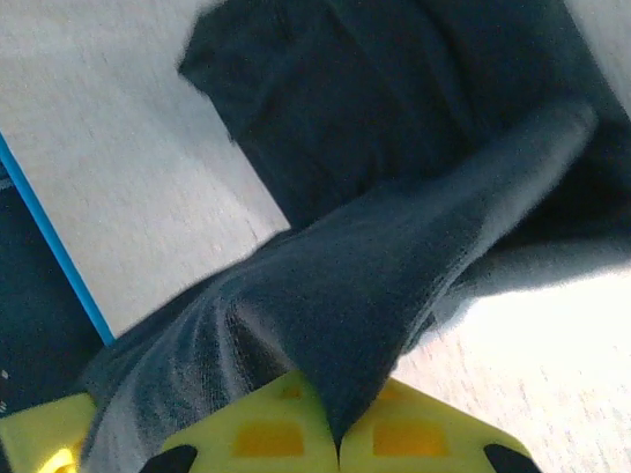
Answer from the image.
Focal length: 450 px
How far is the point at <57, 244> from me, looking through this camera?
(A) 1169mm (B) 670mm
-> B
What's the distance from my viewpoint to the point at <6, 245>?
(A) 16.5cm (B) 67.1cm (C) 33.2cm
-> B
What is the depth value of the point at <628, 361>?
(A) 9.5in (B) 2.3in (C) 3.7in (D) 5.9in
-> A
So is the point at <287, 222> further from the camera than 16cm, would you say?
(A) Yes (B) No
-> A
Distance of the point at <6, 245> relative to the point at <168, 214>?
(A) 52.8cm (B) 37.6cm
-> B
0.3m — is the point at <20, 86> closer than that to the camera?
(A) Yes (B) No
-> B
